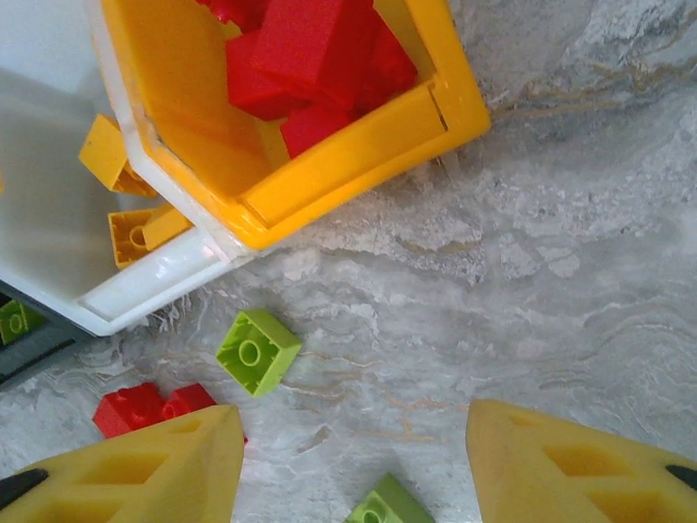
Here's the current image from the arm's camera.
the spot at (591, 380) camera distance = 16.9 cm
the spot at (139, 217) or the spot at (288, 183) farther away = The spot at (139, 217)
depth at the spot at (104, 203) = 27.8 cm
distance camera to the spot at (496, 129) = 18.7 cm
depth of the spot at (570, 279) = 17.3 cm
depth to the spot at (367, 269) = 21.1 cm
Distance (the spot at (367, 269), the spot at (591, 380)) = 10.7 cm
